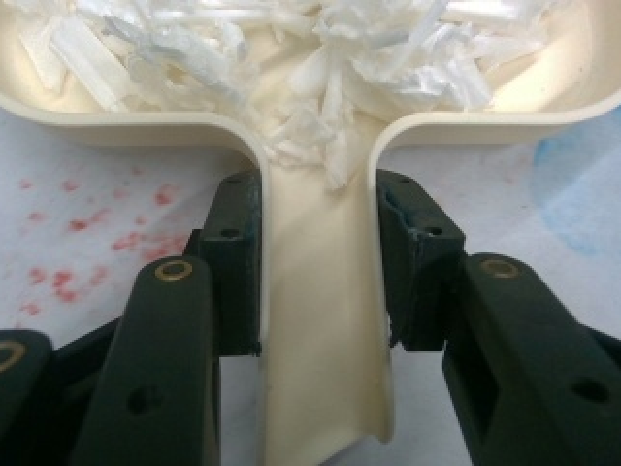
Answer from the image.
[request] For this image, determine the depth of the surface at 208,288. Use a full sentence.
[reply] The distance from the camera to the surface at 208,288 is 65 mm.
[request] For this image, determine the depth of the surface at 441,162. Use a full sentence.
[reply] The distance from the camera to the surface at 441,162 is 124 mm.
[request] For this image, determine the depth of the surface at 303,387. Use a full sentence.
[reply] The distance from the camera to the surface at 303,387 is 97 mm.
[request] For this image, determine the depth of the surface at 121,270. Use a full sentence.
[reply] The distance from the camera to the surface at 121,270 is 114 mm.
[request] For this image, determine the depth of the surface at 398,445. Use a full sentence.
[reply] The distance from the camera to the surface at 398,445 is 114 mm.
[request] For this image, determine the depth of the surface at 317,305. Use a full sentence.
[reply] The distance from the camera to the surface at 317,305 is 100 mm.
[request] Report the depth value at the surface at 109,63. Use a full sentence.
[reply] The surface at 109,63 sits 98 mm from the camera.
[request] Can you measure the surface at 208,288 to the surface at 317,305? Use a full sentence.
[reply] The distance separating the surface at 208,288 and the surface at 317,305 is roughly 40 mm.
